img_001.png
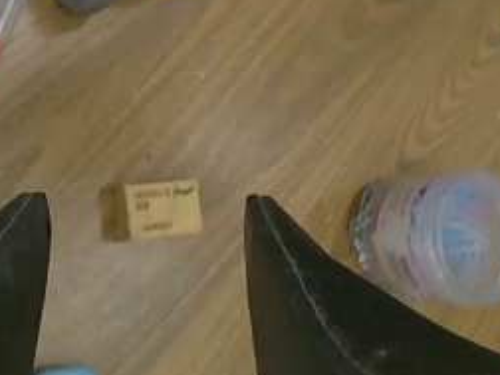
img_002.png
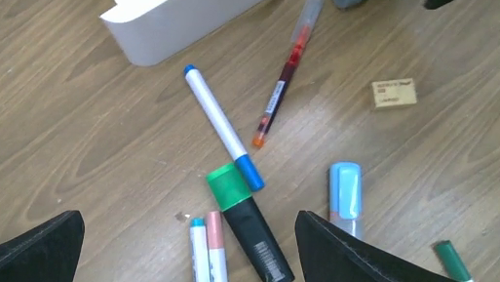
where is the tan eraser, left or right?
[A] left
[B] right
[B]
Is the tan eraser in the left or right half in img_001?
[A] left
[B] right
[A]
